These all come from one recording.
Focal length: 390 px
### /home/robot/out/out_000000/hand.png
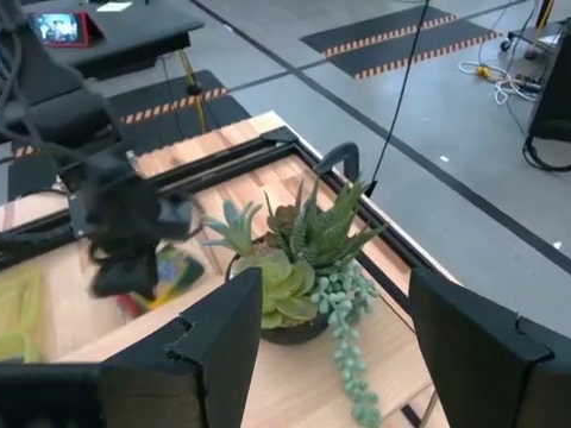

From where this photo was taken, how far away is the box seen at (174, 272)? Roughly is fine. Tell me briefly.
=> That's 0.6 m.
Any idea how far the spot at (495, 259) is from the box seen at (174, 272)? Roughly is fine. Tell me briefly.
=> It's about 1.5 m.
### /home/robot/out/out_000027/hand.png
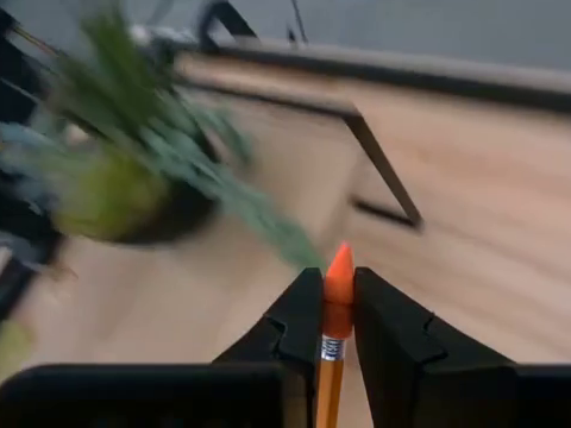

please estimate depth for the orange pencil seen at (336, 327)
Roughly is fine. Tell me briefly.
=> The depth is 0.1 m.
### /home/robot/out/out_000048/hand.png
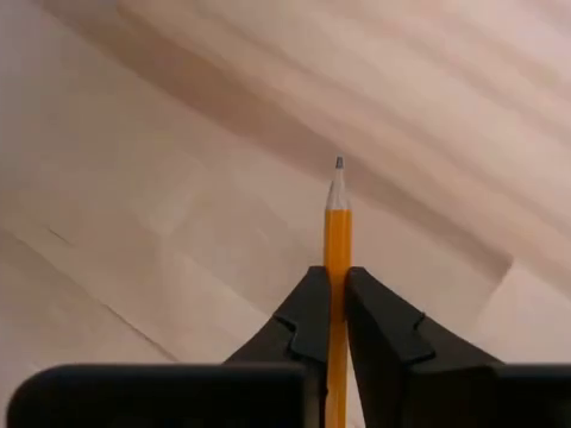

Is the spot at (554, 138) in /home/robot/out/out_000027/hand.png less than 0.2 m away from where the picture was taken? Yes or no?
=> no
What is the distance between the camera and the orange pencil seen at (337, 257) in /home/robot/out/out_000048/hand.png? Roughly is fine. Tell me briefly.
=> I'd say 0.1 m.
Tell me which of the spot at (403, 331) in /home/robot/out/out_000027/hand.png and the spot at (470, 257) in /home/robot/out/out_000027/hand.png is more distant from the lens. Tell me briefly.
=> It would be the spot at (470, 257) in /home/robot/out/out_000027/hand.png.
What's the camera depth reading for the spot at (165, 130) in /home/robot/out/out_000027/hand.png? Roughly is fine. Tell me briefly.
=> Looks like 0.2 m.
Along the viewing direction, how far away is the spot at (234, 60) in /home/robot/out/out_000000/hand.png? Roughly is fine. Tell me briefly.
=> 3.5 m from the camera.
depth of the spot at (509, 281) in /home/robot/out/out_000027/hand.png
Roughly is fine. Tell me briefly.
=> Depth: 0.3 m.
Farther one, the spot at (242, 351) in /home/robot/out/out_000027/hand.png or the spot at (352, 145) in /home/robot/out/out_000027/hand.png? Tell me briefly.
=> The spot at (352, 145) in /home/robot/out/out_000027/hand.png, it's more distant.
